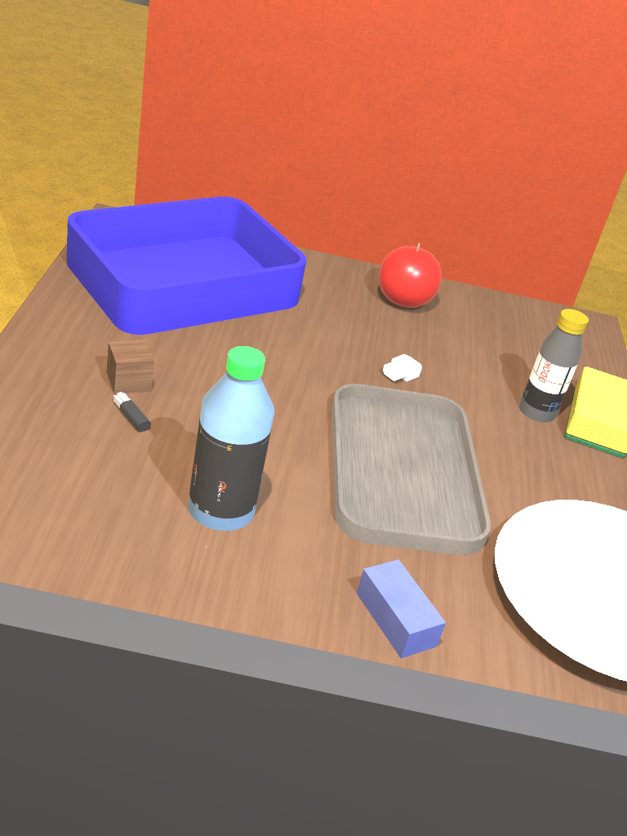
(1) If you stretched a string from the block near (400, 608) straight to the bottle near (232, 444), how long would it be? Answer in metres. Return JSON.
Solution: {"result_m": 0.190}
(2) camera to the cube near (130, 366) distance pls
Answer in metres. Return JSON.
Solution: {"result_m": 0.963}
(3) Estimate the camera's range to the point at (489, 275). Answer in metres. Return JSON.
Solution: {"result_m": 1.590}
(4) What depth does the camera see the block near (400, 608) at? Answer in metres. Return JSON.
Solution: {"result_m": 0.773}
